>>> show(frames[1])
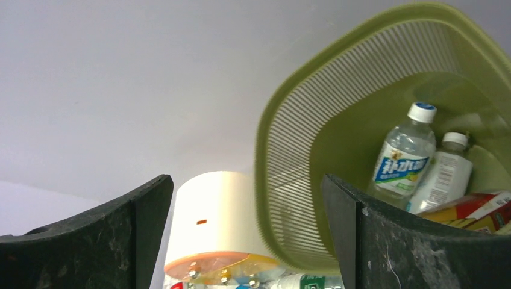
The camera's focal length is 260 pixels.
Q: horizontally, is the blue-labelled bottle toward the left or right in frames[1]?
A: Right.
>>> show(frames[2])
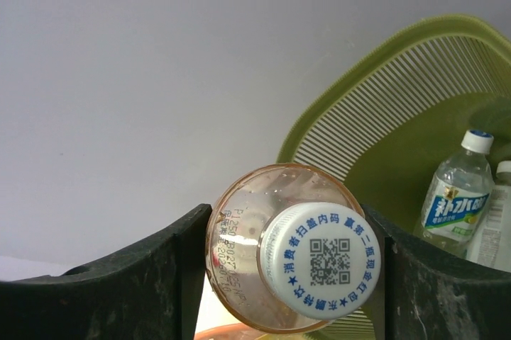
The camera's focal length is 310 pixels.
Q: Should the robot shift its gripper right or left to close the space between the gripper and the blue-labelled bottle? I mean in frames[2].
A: Right.
